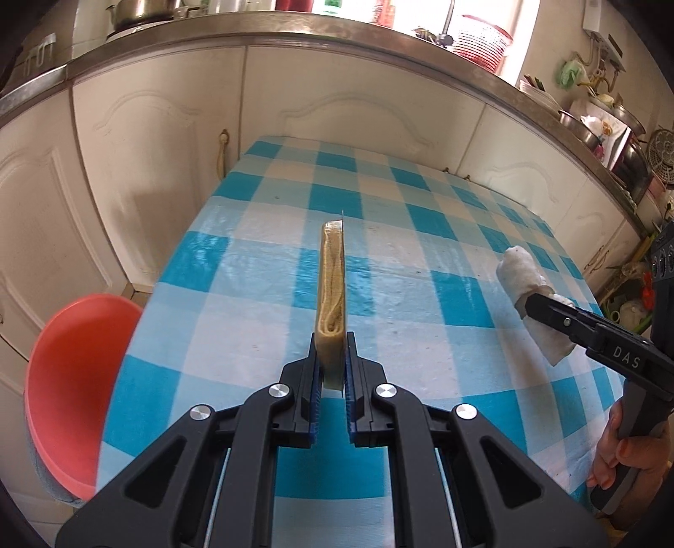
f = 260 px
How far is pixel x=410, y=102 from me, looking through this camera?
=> about 33.3 cm
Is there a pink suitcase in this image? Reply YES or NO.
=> NO
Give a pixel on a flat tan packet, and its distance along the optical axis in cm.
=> x=331, y=290, 9.4 cm
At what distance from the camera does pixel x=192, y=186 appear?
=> about 43.2 cm
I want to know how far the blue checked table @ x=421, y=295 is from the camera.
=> about 19.2 cm
